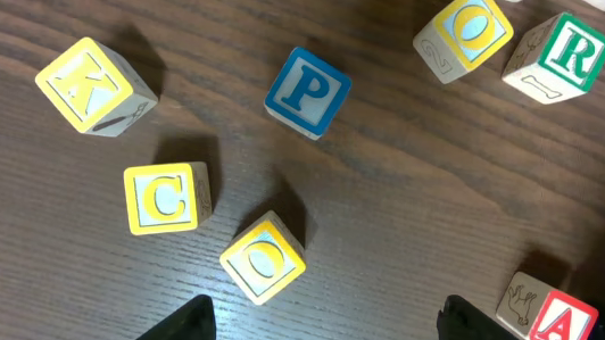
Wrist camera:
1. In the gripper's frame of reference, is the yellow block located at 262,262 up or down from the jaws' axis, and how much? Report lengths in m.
It's 0.032 metres down.
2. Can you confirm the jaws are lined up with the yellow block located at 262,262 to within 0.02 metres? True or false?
False
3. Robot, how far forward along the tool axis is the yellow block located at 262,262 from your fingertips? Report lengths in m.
0.064 metres ahead.
